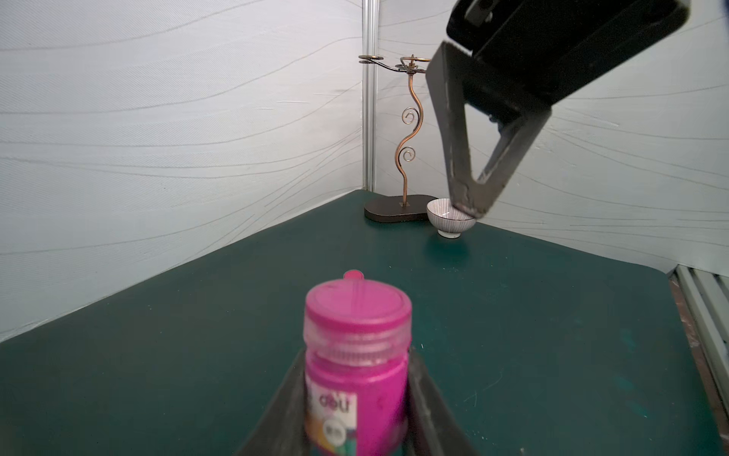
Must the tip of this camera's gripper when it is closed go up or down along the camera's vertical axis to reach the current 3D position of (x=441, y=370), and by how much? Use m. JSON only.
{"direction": "down", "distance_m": 0.116}

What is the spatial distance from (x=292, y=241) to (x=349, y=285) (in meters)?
0.499

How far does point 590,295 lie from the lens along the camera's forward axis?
0.409 m

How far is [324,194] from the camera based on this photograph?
75.4cm

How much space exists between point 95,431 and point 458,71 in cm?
42.9

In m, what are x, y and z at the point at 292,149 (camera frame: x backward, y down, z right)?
(-0.630, -0.165, -0.167)

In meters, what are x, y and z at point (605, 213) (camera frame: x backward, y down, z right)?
(-0.518, -0.013, 0.498)

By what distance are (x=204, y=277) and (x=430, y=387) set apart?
48.4cm

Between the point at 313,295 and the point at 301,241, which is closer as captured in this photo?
the point at 313,295

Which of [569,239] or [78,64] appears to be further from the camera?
[569,239]

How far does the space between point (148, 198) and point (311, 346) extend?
19.82 inches

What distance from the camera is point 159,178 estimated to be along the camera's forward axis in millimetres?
438

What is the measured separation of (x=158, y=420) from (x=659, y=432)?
496 mm

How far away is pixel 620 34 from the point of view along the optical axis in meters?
0.105

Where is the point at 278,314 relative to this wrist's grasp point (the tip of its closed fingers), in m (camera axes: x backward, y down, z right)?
(-0.287, 0.081, -0.123)

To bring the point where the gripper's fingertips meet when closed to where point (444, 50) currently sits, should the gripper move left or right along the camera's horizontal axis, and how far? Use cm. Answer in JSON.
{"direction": "right", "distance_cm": 4.6}

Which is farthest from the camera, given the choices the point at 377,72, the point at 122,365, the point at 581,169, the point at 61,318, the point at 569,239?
the point at 377,72

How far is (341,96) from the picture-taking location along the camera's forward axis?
71.1cm

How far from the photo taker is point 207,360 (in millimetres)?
317

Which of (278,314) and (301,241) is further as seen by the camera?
(301,241)

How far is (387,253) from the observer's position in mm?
519

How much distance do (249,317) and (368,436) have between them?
35.8cm

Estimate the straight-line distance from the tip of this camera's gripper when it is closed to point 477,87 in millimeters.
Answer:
144

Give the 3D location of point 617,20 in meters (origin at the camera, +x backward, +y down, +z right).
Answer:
(-0.103, -0.075, 0.104)

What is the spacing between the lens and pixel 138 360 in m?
0.317

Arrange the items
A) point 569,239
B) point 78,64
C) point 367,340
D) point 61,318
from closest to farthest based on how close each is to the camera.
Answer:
point 367,340 < point 78,64 < point 61,318 < point 569,239

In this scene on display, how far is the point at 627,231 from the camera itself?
504 mm
